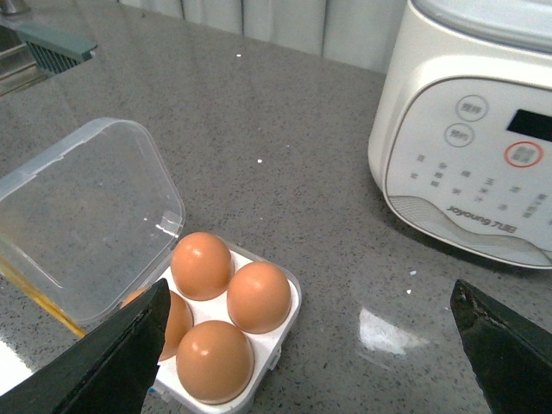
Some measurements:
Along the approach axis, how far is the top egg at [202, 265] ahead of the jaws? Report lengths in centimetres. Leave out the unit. 10.1
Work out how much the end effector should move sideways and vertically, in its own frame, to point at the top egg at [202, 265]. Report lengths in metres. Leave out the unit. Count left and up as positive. (0.057, -0.073)
